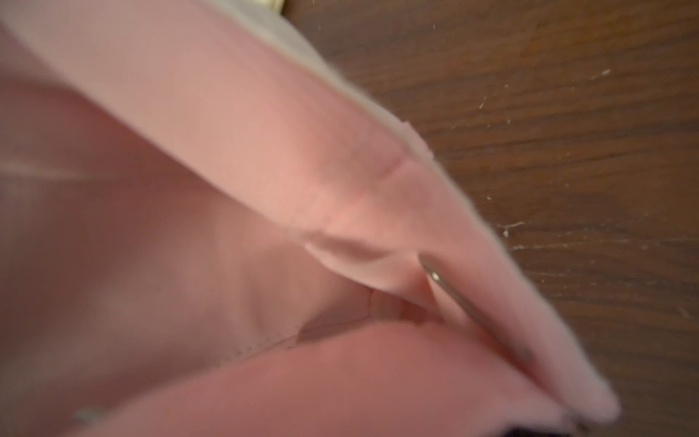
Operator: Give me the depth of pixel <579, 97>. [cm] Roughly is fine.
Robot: Approximately 10 centimeters.
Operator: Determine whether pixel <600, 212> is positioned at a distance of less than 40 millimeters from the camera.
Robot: No.
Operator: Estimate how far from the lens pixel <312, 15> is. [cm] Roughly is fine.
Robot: Approximately 15 centimeters.
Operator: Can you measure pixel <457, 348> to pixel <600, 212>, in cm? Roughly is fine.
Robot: Approximately 7 centimeters.
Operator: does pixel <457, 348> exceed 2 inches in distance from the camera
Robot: Yes.
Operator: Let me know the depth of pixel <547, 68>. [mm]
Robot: Approximately 106 millimeters.
